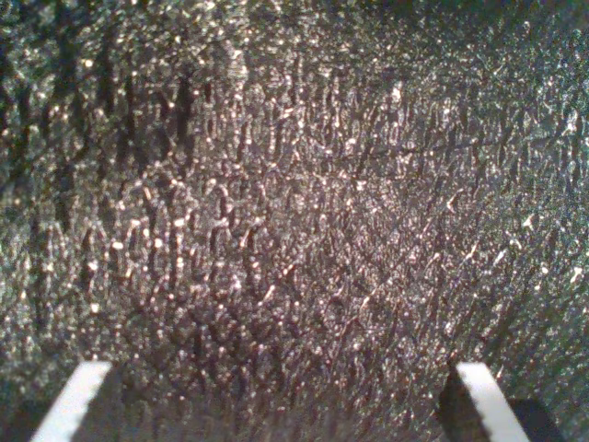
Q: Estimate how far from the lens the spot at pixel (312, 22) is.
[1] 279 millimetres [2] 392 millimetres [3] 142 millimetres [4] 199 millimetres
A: 4
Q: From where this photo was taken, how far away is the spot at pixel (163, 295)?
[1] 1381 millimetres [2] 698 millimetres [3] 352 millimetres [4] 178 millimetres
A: 4
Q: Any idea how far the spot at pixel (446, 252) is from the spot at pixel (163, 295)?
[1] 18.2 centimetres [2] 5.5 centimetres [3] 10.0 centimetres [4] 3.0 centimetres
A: 3
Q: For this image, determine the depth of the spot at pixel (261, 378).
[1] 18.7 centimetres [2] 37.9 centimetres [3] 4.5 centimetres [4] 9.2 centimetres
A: 1
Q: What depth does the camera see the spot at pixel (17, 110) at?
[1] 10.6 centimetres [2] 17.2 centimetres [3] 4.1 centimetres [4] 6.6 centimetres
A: 2
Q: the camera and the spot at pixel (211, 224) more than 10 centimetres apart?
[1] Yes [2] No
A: 1
